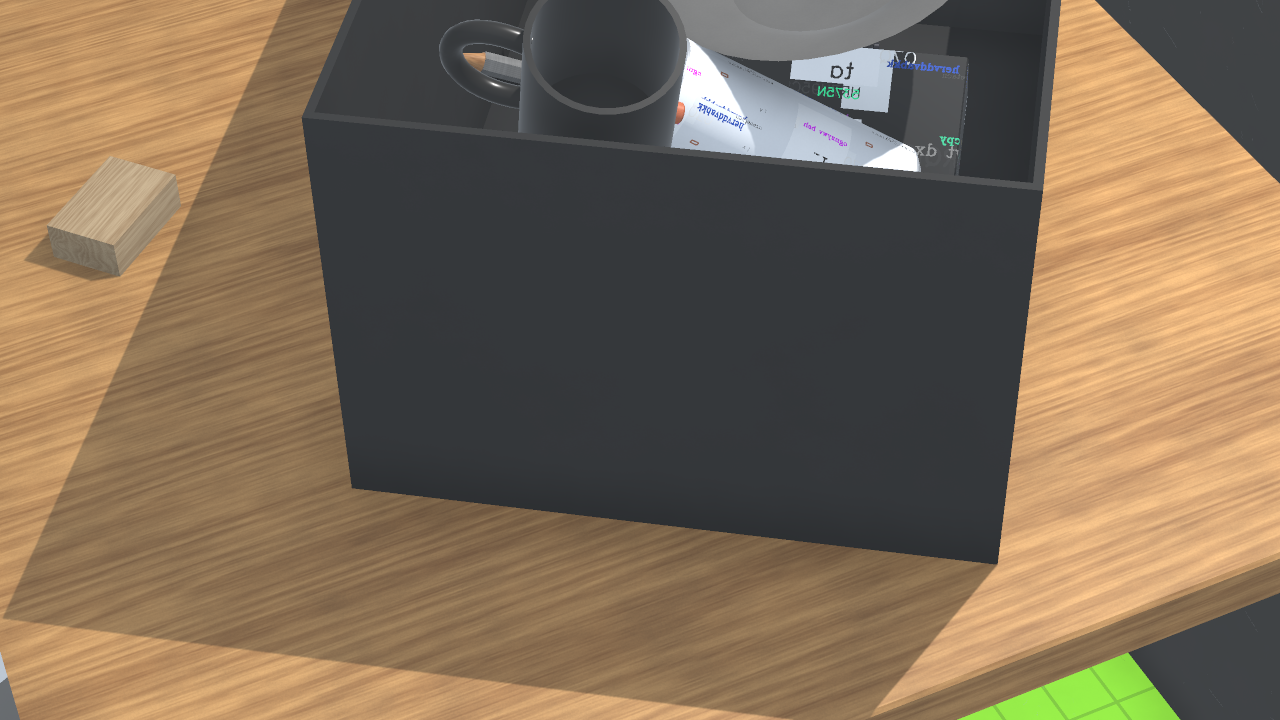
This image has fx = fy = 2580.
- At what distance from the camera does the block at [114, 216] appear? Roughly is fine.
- 131 centimetres
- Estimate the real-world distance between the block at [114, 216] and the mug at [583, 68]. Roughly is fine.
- 31 centimetres
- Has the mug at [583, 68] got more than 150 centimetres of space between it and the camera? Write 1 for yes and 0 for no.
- 0
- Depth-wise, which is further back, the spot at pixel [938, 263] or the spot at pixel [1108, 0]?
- The spot at pixel [1108, 0]
